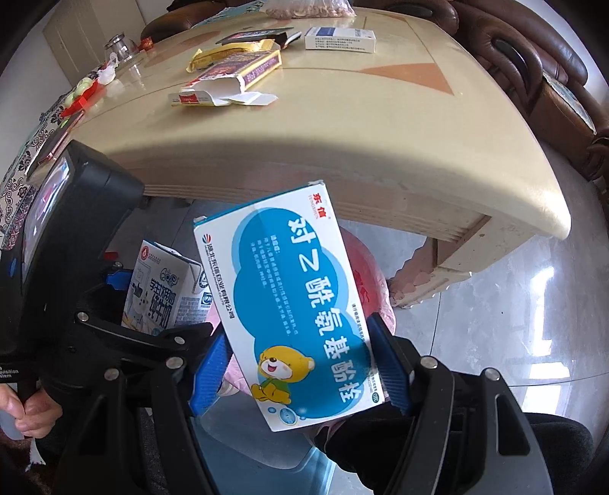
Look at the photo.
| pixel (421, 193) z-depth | 141 mm |
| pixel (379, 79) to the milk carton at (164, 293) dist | 251 mm |
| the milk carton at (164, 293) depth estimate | 140 mm |
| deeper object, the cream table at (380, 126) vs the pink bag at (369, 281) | the pink bag |
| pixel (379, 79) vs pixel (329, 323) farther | pixel (379, 79) |
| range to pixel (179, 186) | 243 mm |
